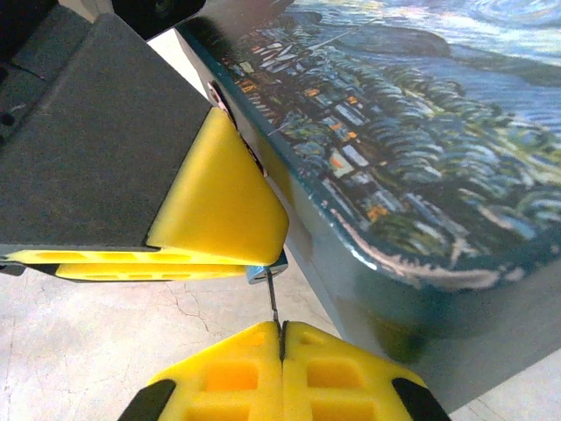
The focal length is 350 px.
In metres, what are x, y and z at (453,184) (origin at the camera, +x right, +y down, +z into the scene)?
(0.029, -0.004, 0.056)

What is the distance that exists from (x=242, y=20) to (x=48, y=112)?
0.086 meters

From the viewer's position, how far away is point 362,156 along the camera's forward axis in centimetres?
6.6

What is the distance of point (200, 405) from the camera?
0.193 feet

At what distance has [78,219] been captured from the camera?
6.3 cm

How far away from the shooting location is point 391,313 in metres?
0.067

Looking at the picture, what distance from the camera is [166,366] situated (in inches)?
7.36

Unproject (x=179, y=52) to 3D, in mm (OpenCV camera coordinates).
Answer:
(-103, -169, 362)

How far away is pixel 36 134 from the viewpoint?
0.064 metres

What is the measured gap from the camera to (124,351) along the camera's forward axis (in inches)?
7.99

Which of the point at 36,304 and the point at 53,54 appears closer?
the point at 53,54

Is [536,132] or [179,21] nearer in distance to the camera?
[536,132]

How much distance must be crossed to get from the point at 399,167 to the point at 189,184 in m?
0.041

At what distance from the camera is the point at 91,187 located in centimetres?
6.5

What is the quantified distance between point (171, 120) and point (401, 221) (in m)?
0.051

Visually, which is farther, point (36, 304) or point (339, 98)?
point (36, 304)

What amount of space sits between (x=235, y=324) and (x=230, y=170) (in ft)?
0.412

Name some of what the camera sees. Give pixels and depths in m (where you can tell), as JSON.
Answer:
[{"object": "key", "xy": [273, 303]}, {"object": "padlock", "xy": [266, 274], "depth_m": 0.098}]
